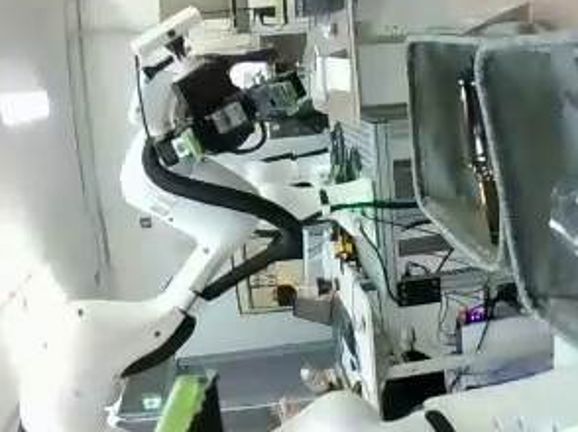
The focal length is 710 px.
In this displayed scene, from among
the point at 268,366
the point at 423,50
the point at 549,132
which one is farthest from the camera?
the point at 268,366

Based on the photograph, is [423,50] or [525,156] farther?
[423,50]

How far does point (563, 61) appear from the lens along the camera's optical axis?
0.51 metres

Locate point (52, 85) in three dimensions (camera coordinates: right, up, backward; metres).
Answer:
(-1.889, 0.999, -5.319)

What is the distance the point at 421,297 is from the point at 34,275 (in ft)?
9.75

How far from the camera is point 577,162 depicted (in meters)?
0.53

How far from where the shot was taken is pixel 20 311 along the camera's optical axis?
160.18 inches

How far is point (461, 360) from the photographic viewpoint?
2.53 m

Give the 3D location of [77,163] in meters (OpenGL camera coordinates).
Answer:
(-1.828, 0.428, -5.906)

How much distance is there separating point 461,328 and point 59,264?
3.44 metres

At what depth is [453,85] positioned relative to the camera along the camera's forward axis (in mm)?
814

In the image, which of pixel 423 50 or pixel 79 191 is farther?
pixel 79 191

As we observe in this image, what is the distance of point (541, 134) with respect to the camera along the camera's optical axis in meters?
0.53

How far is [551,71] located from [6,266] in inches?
158.36

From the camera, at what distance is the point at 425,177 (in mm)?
877

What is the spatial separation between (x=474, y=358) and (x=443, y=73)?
6.385ft

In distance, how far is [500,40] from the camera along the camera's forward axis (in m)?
0.46

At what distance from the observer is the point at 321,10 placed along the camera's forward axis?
2377 mm

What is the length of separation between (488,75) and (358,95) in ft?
5.65

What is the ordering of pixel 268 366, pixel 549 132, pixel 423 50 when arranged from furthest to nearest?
pixel 268 366 → pixel 423 50 → pixel 549 132

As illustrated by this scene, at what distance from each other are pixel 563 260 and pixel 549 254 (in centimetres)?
1.4

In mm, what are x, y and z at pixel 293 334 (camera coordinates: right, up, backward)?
(27, -951, -5612)
